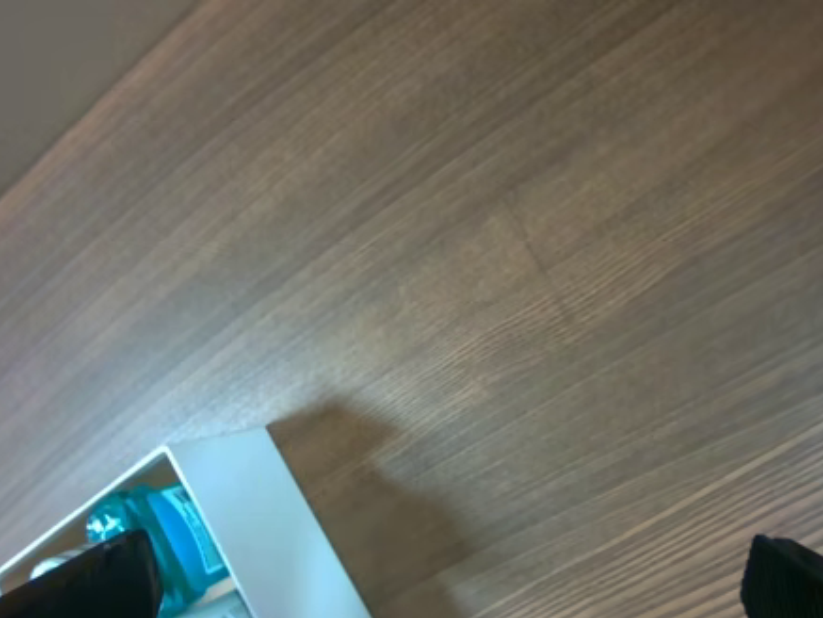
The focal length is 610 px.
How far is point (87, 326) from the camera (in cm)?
50.6
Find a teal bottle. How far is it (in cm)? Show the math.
Pixel: (147, 509)
Opposite edges: (118, 491), (200, 594)
Size in the image = √((200 − 118)² + (594 − 491)²) = 132 px
Physical size ≈ 7.6 cm
Distance from the camera = focal length × physical size / size in the image = 610 × 7.6 / 132 = 35.1 cm
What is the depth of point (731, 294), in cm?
37.1
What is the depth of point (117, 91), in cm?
50.4
